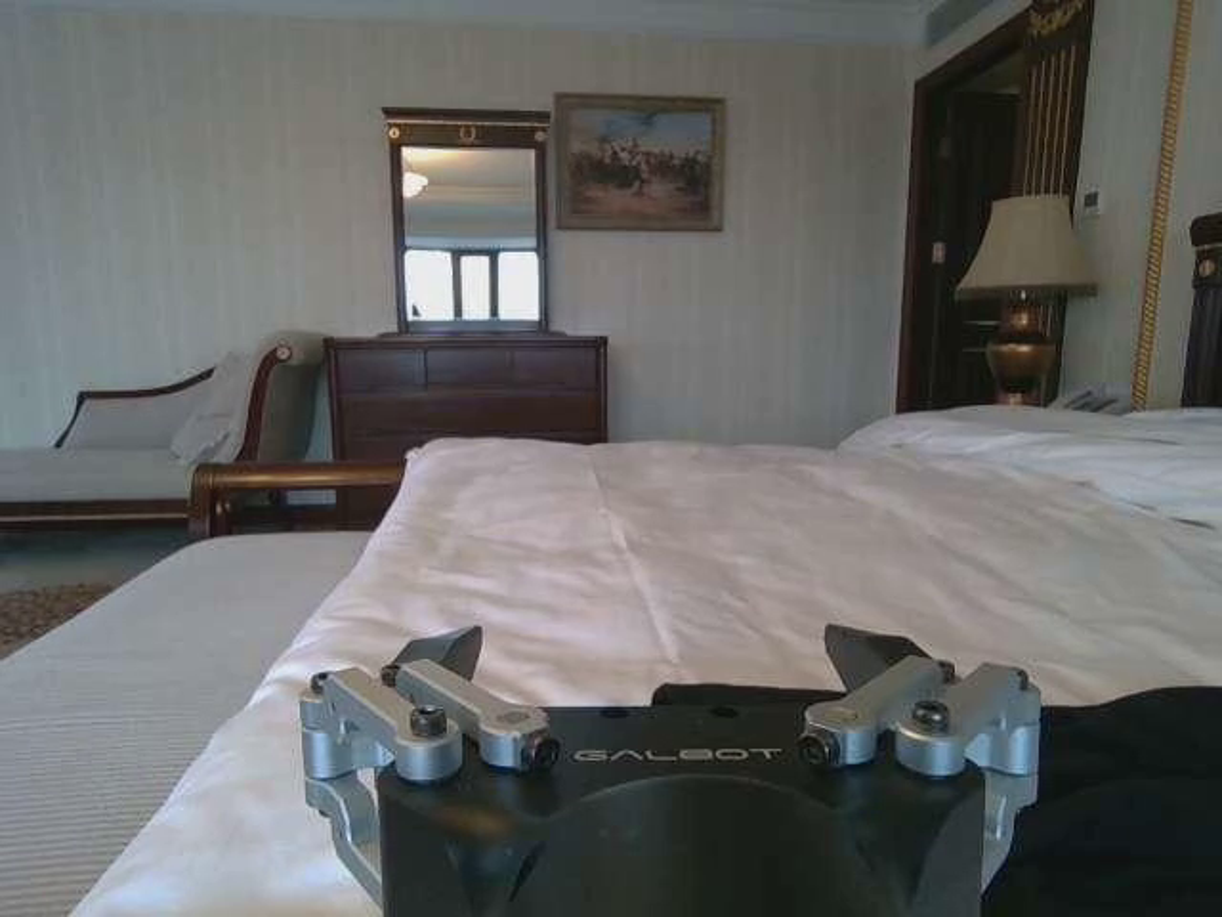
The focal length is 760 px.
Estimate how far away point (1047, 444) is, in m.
1.308
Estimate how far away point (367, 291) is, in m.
3.462
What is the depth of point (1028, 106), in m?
2.798
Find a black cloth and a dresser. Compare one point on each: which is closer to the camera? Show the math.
Black cloth: at (1129, 765), depth ≈ 38.7 cm
Dresser: at (463, 394), depth ≈ 312.1 cm
Compare the depths: 38.7 < 312.1
Answer: black cloth
